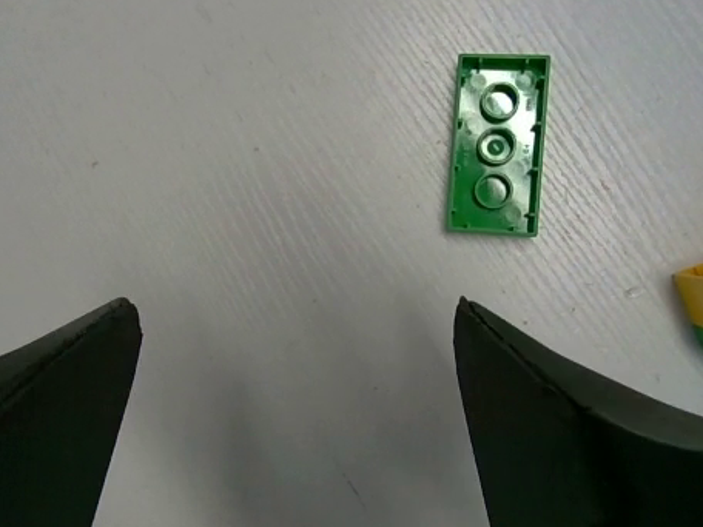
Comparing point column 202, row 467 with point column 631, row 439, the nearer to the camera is point column 631, row 439.
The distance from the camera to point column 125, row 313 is 141 mm.
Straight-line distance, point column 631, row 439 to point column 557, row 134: 174 mm.
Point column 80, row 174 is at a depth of 253 mm.
